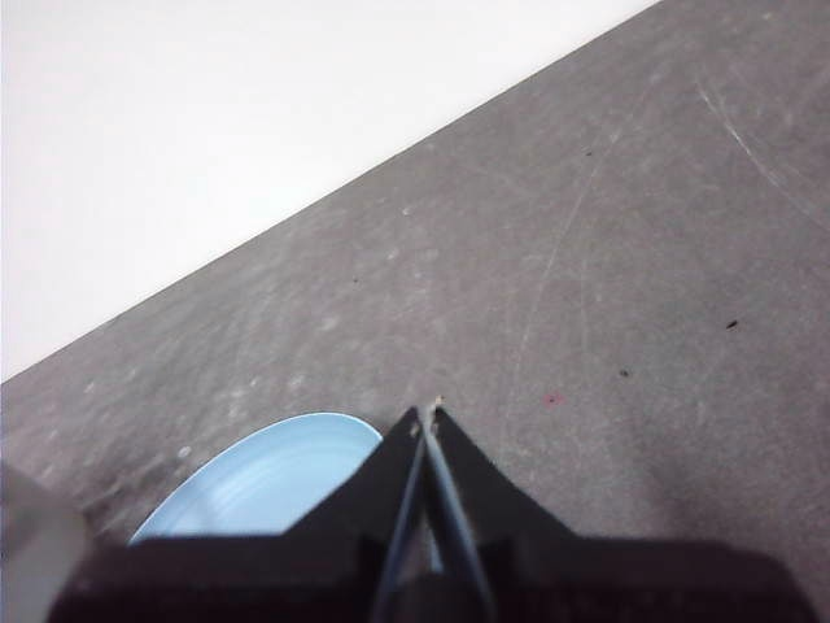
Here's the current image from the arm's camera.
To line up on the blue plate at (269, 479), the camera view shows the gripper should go down.
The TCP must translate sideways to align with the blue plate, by 9 centimeters to the left.
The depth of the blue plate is 36 centimeters.
